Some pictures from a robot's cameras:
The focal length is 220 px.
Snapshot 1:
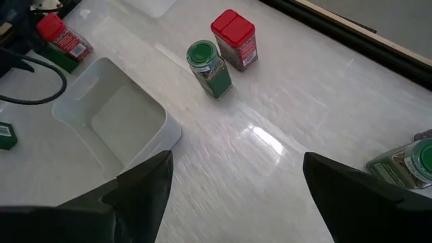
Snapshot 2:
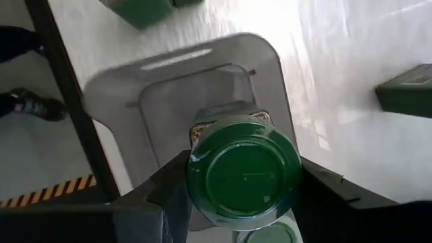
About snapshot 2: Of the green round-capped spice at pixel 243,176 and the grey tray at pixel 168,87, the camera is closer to the green round-capped spice.
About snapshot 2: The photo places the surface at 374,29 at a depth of 222 millimetres.
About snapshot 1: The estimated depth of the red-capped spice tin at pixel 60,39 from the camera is 454 millimetres.
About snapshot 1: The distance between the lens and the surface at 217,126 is 384 millimetres.
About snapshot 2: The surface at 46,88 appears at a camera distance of 880 millimetres.
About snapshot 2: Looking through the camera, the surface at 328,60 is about 226 millimetres away.
